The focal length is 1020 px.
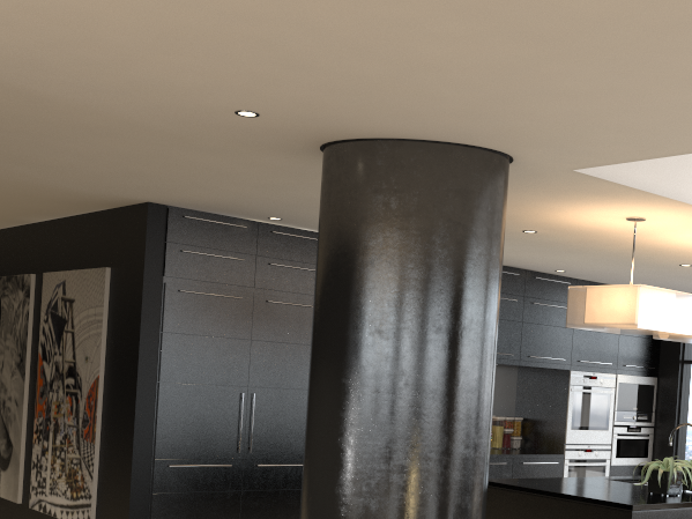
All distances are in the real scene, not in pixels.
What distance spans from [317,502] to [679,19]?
2700 millimetres

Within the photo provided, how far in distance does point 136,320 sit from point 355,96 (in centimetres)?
348

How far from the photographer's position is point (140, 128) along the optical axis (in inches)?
195

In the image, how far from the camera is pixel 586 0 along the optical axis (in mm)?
2888

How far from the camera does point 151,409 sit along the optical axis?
276 inches

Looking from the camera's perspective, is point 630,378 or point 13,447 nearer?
point 13,447

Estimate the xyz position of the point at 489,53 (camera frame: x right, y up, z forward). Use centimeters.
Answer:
(47, 66, 341)

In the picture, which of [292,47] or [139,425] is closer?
[292,47]

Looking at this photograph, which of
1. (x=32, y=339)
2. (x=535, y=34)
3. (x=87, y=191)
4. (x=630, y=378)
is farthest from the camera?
(x=630, y=378)

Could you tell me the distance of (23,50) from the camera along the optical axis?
385 centimetres

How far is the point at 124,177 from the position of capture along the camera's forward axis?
6.26 metres

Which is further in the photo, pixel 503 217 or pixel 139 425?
pixel 139 425

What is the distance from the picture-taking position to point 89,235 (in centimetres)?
780

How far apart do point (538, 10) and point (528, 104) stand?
38.4 inches

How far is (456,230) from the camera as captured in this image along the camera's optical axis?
4.65m

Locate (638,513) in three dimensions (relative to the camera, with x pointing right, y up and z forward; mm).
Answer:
(1564, -1352, 5253)

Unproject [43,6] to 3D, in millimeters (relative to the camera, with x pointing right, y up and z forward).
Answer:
(-927, 768, 3365)

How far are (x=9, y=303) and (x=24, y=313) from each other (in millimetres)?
372

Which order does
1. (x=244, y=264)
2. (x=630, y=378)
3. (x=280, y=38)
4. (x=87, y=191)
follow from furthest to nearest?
(x=630, y=378) → (x=244, y=264) → (x=87, y=191) → (x=280, y=38)

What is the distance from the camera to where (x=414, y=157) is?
4675mm

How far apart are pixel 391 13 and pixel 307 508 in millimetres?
2464

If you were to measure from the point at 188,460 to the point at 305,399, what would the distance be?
1.06m

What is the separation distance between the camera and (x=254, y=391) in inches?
295
